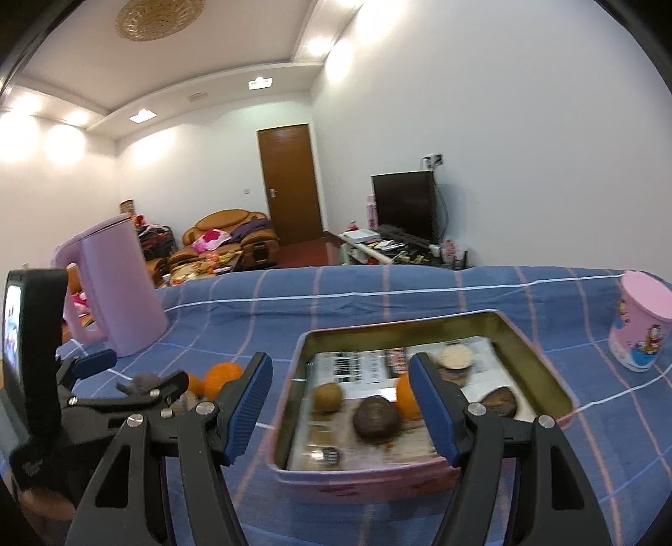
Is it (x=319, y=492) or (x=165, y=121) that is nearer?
(x=319, y=492)

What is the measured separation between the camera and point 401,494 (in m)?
0.116

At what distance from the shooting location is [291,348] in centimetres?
29.8

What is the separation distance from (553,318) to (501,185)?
110.3 centimetres

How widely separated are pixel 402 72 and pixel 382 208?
115.6cm

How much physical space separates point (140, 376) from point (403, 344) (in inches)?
10.93

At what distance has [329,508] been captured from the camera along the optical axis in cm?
12.3

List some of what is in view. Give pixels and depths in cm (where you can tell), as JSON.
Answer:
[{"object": "pink lidded cup", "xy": [641, 321]}, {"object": "kiwi", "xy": [329, 397], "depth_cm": 19.9}, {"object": "dark round fruit", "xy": [376, 424], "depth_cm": 16.4}, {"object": "pink tin tray", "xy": [361, 483], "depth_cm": 10.9}]

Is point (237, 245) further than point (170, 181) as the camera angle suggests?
No

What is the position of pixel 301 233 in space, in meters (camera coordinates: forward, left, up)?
(4.432, 0.659, 0.980)

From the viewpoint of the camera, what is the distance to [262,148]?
373.6cm

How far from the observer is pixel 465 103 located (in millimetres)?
1018

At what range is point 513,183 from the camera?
3.087 ft

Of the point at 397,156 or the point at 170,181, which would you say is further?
the point at 170,181

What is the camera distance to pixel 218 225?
3502mm

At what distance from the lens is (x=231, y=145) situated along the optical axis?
3543 millimetres

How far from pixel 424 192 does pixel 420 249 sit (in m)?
0.361

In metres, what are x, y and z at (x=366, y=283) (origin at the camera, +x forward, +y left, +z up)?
(0.320, -0.034, 0.007)
